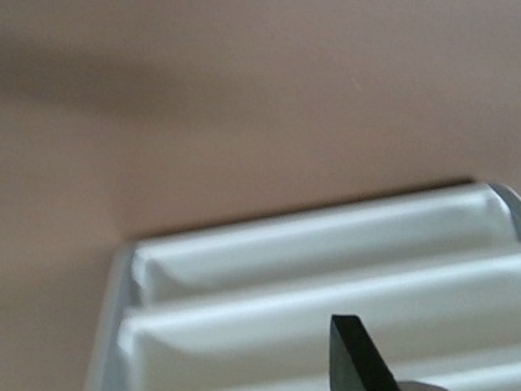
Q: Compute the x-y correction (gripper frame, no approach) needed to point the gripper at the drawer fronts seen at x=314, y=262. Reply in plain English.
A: The gripper should go 3.5 in to the right and 2.4 in down.
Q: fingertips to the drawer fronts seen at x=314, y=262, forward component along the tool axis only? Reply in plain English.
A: 8.8 in or so.
